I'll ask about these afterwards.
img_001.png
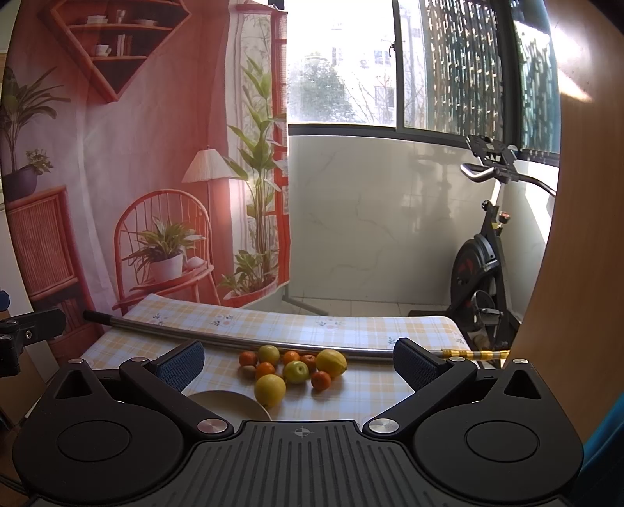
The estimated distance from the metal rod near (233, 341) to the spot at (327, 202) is 1.1 metres.
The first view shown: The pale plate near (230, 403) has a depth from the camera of 0.5 metres.
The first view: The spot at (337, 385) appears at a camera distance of 0.5 metres.
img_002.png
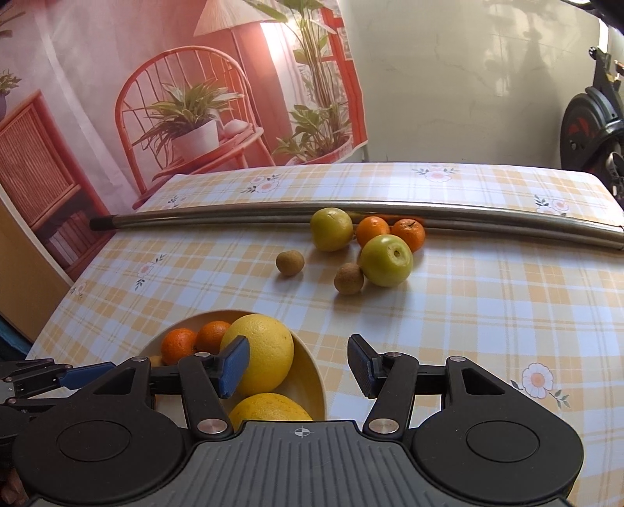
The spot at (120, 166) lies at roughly 0.6 metres from the camera.
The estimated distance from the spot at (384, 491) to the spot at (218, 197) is 0.5 metres.
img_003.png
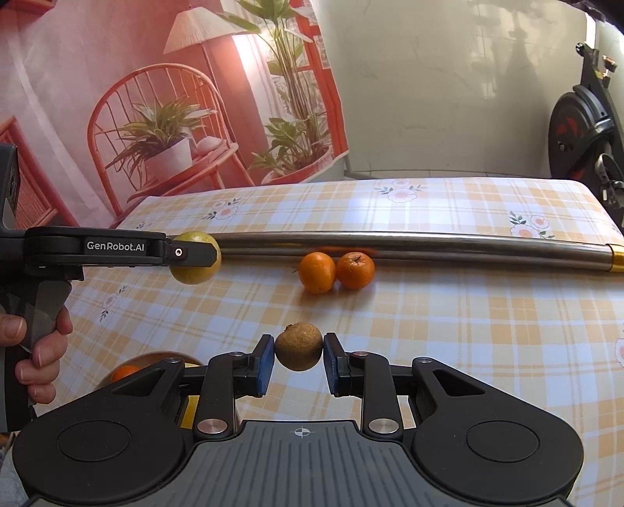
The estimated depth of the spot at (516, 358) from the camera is 0.2 metres.
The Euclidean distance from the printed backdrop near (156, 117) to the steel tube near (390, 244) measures 0.7 metres.
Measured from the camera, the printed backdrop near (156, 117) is 0.6 metres away.
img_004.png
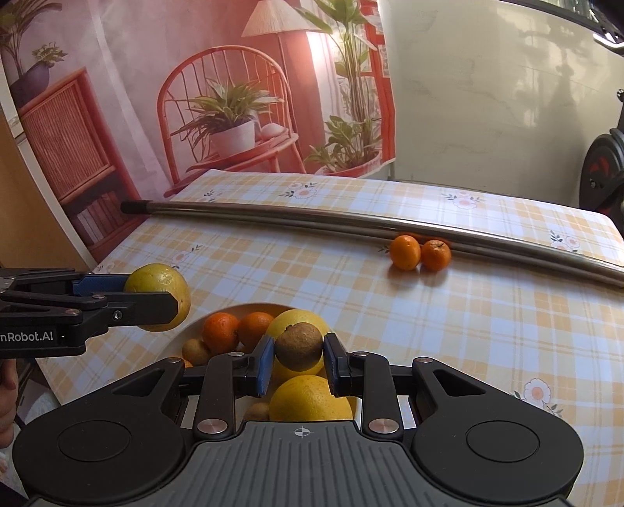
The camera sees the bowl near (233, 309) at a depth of 0.3 metres.
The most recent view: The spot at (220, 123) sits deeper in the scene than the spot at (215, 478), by 0.7 metres.
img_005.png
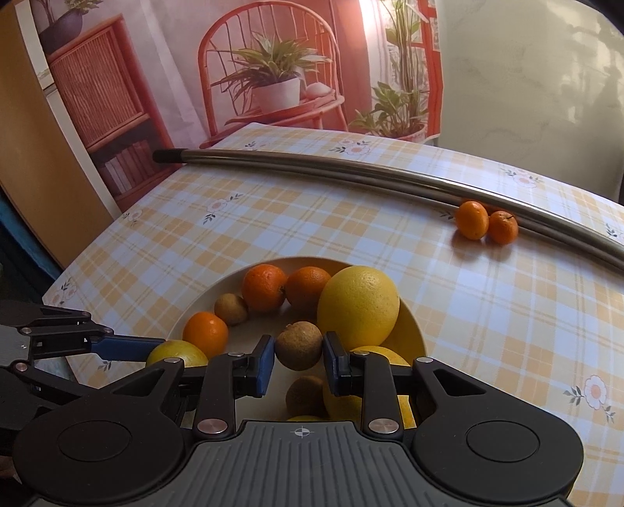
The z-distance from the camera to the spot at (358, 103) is 0.8 metres.
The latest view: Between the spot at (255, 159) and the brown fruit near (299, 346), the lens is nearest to the brown fruit near (299, 346).
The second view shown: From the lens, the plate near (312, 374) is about 0.2 metres away.
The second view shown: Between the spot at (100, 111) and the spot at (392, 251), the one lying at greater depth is the spot at (100, 111).
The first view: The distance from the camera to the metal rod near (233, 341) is 0.6 metres.
